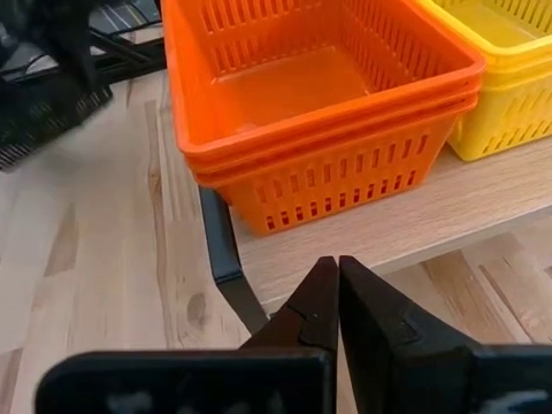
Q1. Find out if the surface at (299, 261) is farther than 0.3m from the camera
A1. no

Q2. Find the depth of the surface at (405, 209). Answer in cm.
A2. Estimated at 18.0cm.

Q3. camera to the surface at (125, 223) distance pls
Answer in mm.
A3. The depth is 425mm.

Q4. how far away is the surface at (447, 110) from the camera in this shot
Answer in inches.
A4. The depth is 5.3in.

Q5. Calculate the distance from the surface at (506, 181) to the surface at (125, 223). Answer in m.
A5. I'd say 0.375m.

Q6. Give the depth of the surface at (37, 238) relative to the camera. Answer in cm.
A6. I'd estimate 43.4cm.

